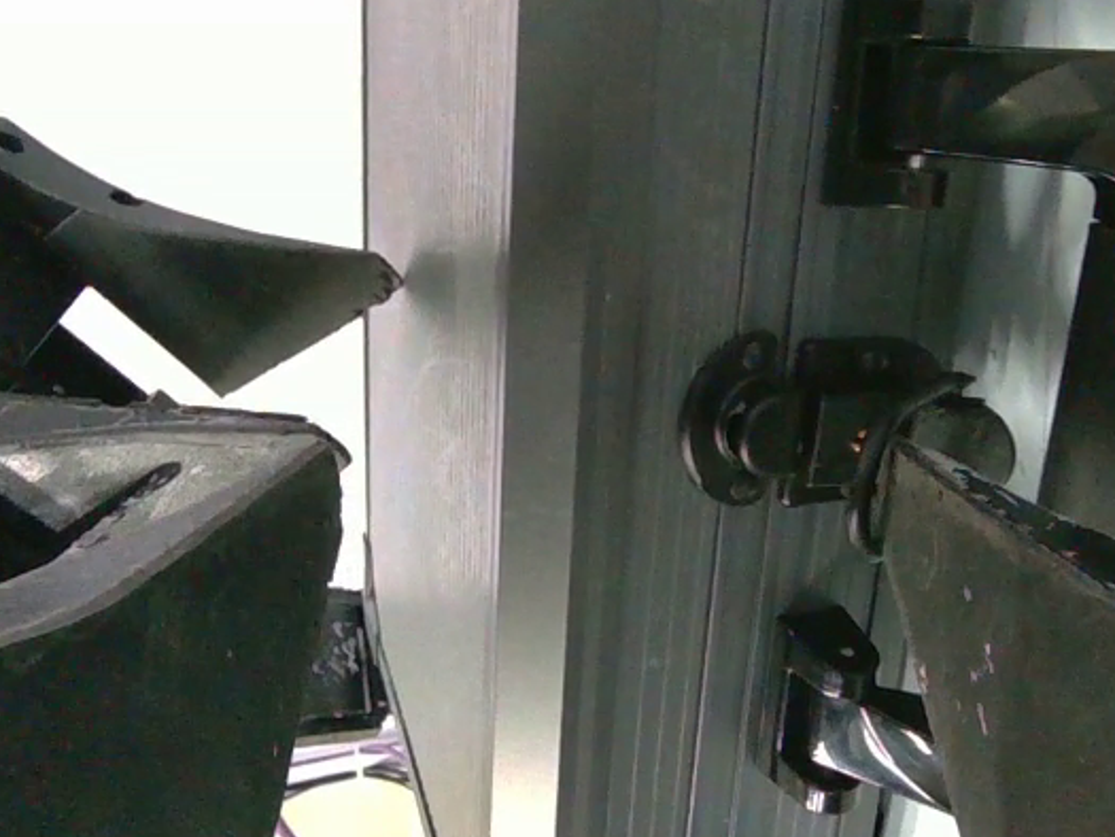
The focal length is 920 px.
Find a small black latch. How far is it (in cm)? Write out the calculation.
Pixel: (780, 430)
Edges: (682, 418), (999, 418)
Apparent size = 999 - 682 = 317 px
True size ≈ 5.8 cm
Distance from the camera = focal length × true size / apparent size = 920 × 5.8 / 317 = 16.8 cm
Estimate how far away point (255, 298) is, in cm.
26.6
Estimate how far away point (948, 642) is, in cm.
11.8
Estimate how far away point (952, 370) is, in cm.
17.5
